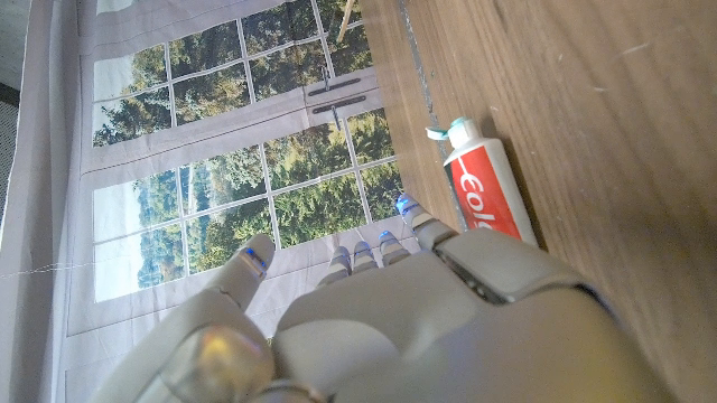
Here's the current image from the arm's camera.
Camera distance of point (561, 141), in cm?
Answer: around 12.1 cm
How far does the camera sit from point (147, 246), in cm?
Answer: around 54.2 cm
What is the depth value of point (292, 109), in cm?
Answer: around 58.7 cm
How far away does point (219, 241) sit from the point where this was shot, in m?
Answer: around 0.536 m
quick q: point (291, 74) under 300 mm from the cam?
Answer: no
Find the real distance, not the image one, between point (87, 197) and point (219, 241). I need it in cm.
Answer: around 33.5 cm
